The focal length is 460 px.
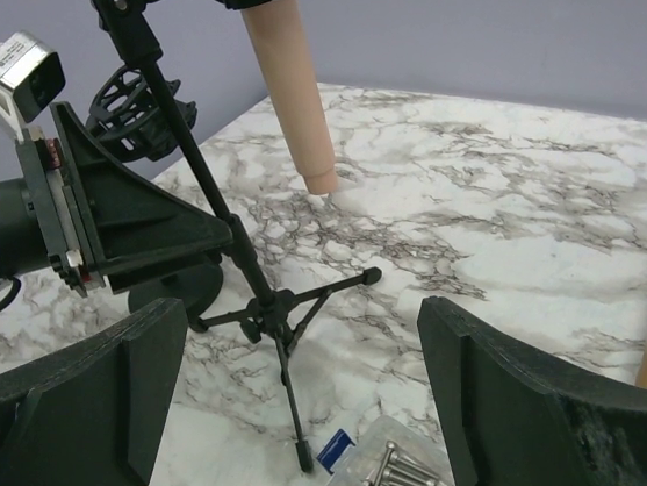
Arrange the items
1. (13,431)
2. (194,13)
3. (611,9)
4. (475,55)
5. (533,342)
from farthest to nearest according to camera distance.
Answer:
(194,13) > (475,55) > (611,9) > (533,342) > (13,431)

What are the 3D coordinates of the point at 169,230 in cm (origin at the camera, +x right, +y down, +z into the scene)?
(-9.3, -0.7, 27.5)

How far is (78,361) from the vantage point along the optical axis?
3.62 inches

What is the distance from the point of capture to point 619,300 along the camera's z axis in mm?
376

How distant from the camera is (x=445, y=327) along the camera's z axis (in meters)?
0.122

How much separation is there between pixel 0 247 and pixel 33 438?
0.215m

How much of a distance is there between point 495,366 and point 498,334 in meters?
0.019

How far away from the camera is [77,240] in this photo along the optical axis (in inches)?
9.32

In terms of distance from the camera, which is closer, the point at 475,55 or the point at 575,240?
the point at 575,240

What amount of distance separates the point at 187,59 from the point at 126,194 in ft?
1.935

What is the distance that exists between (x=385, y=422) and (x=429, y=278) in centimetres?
15.4

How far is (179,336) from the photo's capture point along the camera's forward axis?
14.5 cm

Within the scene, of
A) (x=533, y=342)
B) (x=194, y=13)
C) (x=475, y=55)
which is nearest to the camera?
(x=533, y=342)

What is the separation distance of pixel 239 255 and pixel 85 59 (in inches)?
20.00

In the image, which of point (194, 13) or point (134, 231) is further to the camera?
point (194, 13)

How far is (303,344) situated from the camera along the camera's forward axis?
16.59 inches

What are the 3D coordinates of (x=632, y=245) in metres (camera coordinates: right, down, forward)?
(0.281, 0.003, 0.413)

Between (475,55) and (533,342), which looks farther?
(475,55)

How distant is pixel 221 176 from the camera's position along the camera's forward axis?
2.237 feet

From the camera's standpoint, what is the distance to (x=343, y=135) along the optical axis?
0.682m

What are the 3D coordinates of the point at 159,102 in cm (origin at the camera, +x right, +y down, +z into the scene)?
(-9.2, -7.9, 25.6)

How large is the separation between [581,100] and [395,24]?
28.4 centimetres

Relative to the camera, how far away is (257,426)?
14.64 inches
